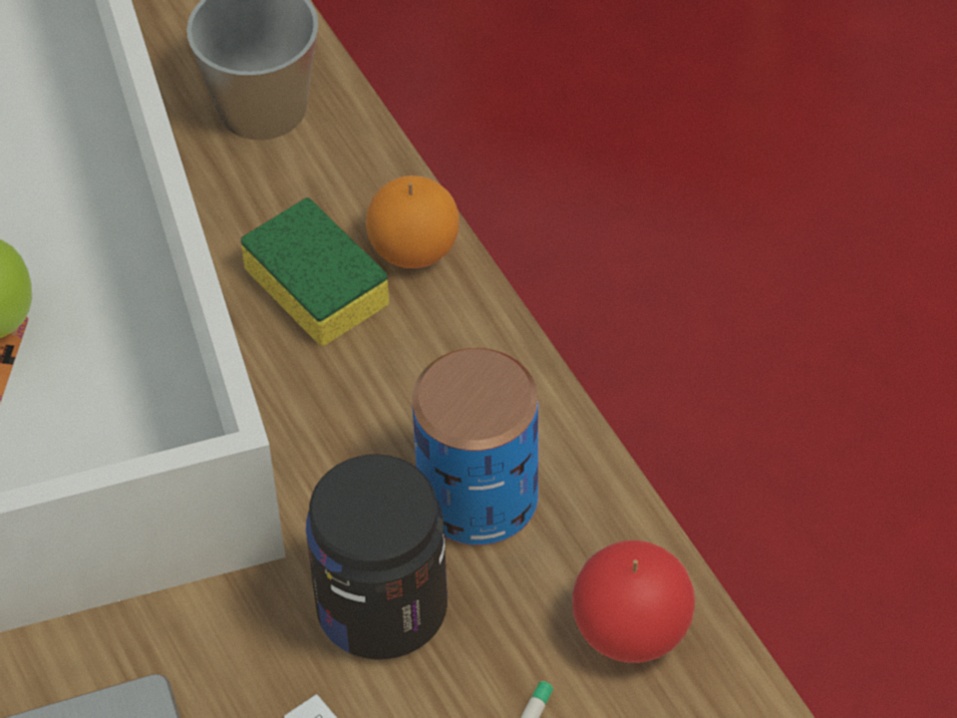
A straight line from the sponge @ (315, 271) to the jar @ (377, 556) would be 0.28 m long.
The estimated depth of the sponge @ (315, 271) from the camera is 1.72 m.
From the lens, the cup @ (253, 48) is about 1.85 m away.
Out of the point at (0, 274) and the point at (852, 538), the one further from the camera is the point at (852, 538).
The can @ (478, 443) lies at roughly 1.54 m from the camera.
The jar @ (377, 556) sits 1.50 m from the camera.
